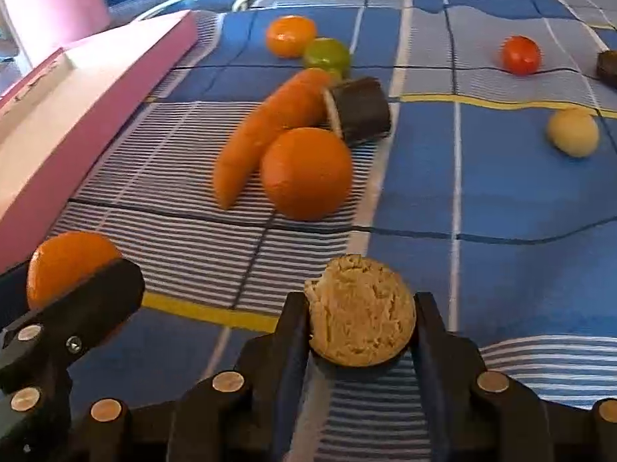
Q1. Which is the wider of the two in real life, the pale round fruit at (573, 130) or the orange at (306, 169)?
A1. The orange.

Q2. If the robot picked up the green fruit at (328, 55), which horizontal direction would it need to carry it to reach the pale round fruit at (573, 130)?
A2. Right.

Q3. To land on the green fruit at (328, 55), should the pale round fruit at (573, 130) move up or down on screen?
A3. Up.

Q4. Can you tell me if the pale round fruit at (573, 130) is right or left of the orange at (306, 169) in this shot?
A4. Right.

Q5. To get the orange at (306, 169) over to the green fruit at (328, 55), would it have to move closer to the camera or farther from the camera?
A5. Farther.

